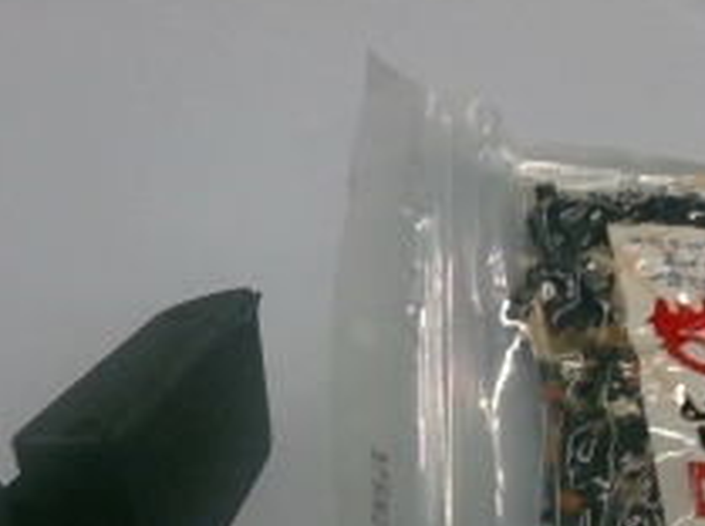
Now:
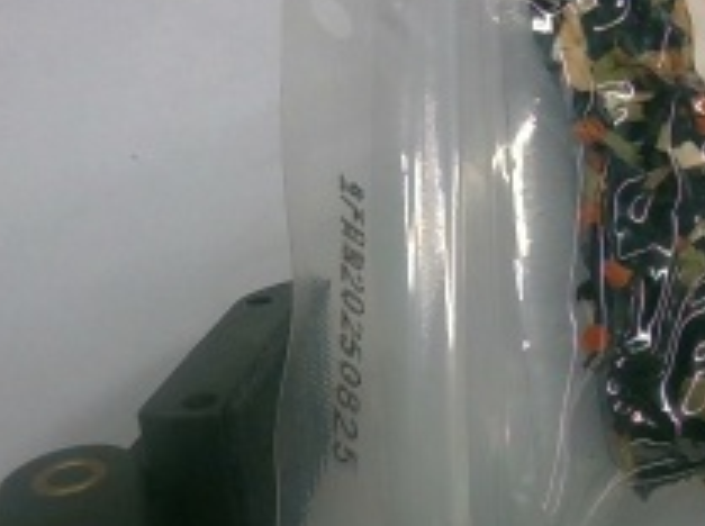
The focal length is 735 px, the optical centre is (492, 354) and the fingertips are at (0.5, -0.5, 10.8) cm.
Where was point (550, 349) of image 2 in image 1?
out of view
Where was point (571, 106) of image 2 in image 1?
[537, 373]
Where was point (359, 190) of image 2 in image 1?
[385, 456]
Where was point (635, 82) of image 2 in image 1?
[583, 352]
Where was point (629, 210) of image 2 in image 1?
[578, 452]
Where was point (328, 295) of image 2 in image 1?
out of view
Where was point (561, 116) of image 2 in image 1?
[530, 380]
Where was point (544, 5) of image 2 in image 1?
[517, 301]
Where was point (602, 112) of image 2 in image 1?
[559, 377]
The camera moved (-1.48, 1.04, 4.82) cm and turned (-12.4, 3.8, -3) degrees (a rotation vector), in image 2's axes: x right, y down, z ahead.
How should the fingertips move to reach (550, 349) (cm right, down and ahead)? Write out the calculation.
Match in image 1: out of view, so can't triangulate
Estimated depth ≈ 12.2 cm
Right of the camera = (x - centre x) × depth / focal length = (550 - 492) × 12.2 / 735 = 1.0 cm
Down from the camera = (y - centre y) × depth / focal length = (349 - 354) × 12.2 / 735 = -0.1 cm
Offset = (right, down, depth) - fingertips = (1.0, -0.1, 12.2) - (0.5, -0.5, 10.8) = (0.5, 0.4, 1.4) cm
Would the fingertips close on that exact spot? maybe
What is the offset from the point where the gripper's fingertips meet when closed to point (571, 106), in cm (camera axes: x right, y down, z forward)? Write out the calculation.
Match in image 1: (537, 373)
Lens distortion: small
Without the rotation = (537, 373) rotated by (12.4, -3.8, 3) degrees = (492, 213)
Disparity in y = 213 - 106 = 107 px
Pixels from centre = 213 - 354 = -141 px
Depth = (focal length × move down - pixels from centre × move ahead) / disparity = (735 × 1.04 - (-141) × 4.82) / 107 = (764.4 - (-679.62)) / 107 = 1444.02 / 107 = 13.5 cm
Right of the camera = (x - centre x) × depth / focal length = (571 - 492) × 13.5 / 735 = 1.5 cm
Down from the camera = (y - centre y) × depth / focal length = (106 - 354) × 13.5 / 735 = -4.6 cm
Offset = (right, down, depth) - fingertips = (1.5, -4.6, 13.5) - (0.5, -0.5, 10.8) = (1.0, -4.1, 2.7) cm
Would the fingertips close on that exact spot? no
